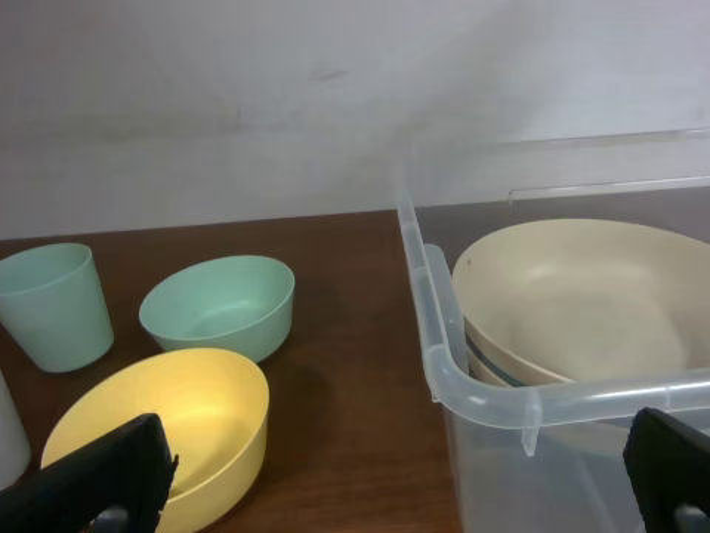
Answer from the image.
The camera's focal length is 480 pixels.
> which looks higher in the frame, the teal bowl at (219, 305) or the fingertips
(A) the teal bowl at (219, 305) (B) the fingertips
A
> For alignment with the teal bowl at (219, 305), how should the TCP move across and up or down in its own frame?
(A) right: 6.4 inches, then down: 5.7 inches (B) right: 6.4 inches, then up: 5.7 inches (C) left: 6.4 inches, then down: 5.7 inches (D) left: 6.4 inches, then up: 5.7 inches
C
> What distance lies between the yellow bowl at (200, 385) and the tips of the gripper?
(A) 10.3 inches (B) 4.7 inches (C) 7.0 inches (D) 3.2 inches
A
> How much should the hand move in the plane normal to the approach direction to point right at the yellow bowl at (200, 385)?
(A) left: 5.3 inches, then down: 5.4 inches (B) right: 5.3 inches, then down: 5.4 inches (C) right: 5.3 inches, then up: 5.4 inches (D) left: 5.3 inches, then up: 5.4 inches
A
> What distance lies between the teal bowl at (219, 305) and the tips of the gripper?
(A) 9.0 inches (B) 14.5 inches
B
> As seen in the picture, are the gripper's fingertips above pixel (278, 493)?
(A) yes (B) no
A
